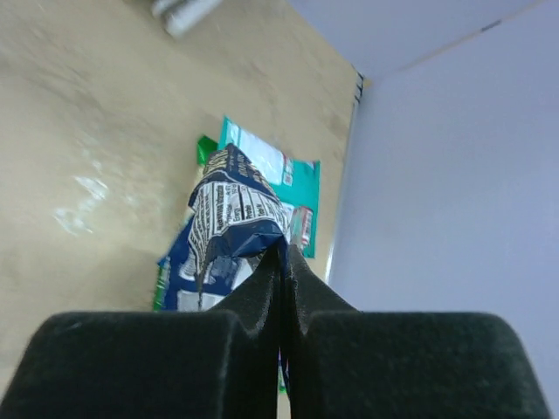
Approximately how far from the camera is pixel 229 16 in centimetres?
47.9

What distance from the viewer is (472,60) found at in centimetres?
55.9

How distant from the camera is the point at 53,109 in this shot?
1.055 ft

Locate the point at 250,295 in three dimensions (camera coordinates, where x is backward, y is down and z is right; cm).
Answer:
(-8.8, 2.1, -0.9)

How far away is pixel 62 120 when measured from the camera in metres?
0.325

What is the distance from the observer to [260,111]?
0.495m

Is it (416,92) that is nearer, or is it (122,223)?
(122,223)

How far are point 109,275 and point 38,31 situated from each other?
242 mm

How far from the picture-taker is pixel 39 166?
309 mm

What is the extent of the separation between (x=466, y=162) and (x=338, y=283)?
0.883ft

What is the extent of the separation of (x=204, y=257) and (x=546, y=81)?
1.768ft

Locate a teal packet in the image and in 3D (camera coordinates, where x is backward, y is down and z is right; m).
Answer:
(293, 170), at (-0.424, -0.054, 0.010)

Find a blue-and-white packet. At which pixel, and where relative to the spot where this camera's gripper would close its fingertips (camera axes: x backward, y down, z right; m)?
(229,210), offset (0.020, -0.017, -0.020)

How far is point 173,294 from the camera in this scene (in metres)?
0.293

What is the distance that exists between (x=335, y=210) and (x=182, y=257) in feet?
1.112

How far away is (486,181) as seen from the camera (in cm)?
45.9

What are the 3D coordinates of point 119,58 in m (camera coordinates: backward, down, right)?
(-0.369, -0.170, -0.181)

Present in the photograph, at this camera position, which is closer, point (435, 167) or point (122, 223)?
point (122, 223)

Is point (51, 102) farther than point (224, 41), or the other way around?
point (224, 41)
